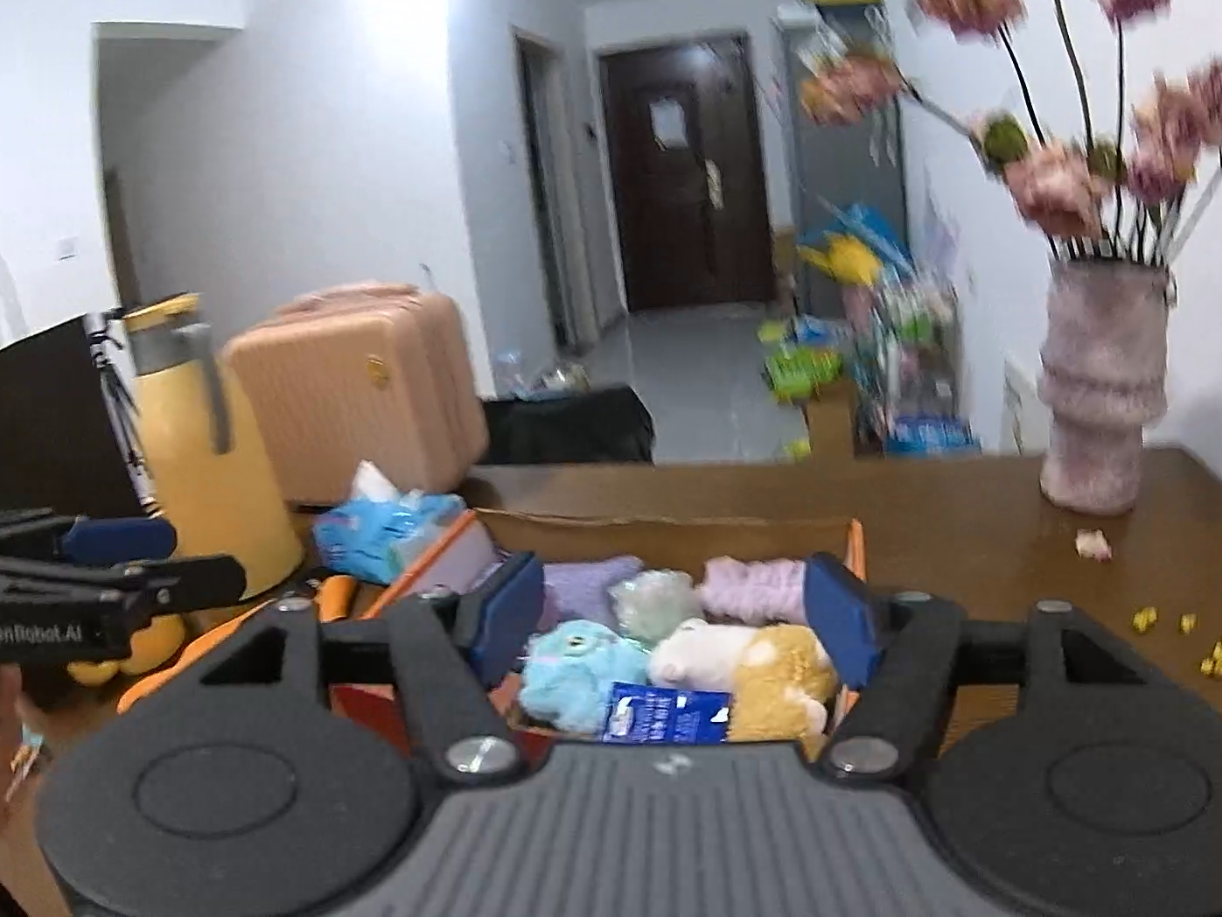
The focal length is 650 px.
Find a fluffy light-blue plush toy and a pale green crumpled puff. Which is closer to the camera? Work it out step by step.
Fluffy light-blue plush toy: pixel (579, 664), depth ≈ 39.0 cm
Pale green crumpled puff: pixel (652, 603), depth ≈ 43.1 cm
Compare the depths: 39.0 < 43.1
Closer: fluffy light-blue plush toy
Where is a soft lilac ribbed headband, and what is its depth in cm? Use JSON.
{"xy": [752, 588], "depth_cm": 44.7}
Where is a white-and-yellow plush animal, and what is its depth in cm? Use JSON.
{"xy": [752, 660], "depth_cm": 35.8}
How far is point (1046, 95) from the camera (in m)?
0.971
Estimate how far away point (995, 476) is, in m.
0.630
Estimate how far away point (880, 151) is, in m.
2.741
